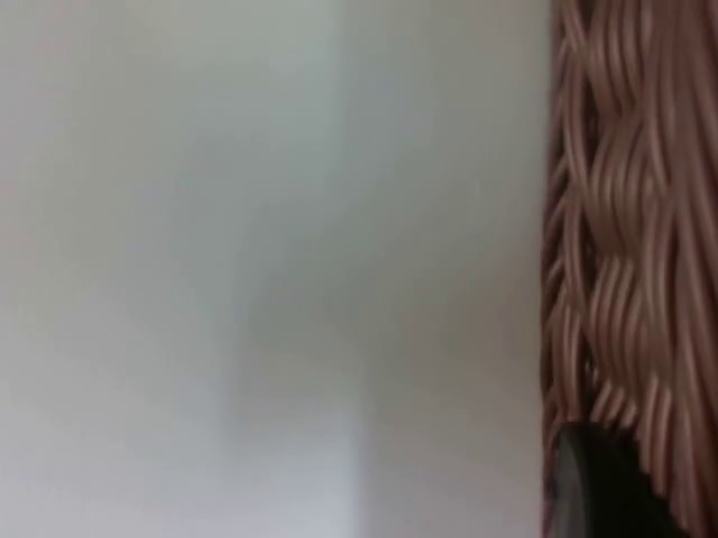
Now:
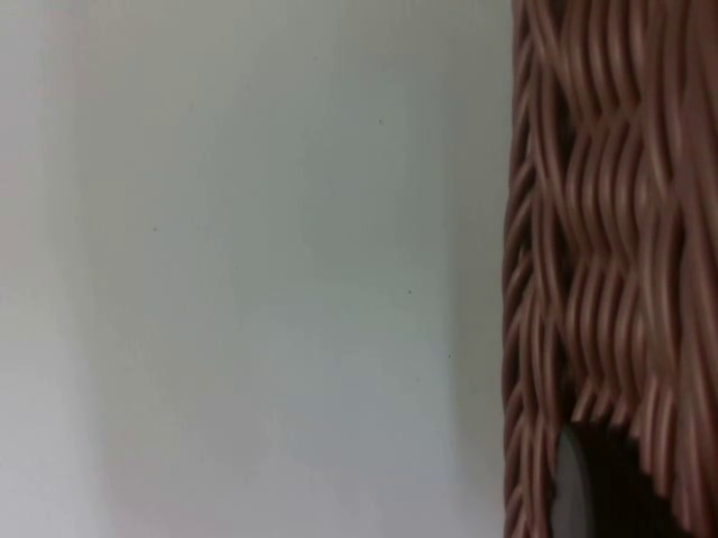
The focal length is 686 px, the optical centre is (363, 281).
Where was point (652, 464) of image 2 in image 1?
on the gripper
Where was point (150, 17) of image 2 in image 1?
[403, 501]
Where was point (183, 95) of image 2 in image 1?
out of view
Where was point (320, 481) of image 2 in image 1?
out of view
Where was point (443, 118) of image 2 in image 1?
out of view
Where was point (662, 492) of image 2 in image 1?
on the gripper
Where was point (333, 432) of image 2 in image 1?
out of view
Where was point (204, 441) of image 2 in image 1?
out of view
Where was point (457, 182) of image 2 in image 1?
out of view
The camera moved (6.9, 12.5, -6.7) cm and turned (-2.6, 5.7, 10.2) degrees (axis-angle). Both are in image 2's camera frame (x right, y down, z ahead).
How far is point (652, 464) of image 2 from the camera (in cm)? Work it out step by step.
Match in image 1: it moves with the camera, so can't triangulate
Depth by eye ~ 11.8 cm
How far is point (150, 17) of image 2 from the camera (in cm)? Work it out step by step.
Match in image 1: (403, 501)
Lens distortion: small
Corrected for the turn = (403, 501) rotated by (2.6, -5.7, -10.2) degrees = (370, 462)
Disparity in y = 462 - 17 = 445 px
Pixels from centre = 462 - 281 = 181 px
Depth = (focal length * move down - pixels from centre * move ahead) / disparity = (686 * 12.5 - 181 * (-6.7)) / 445 = (8575 - (-1212.7)) / 445 = 9787.7 / 445 = 22.0 cm
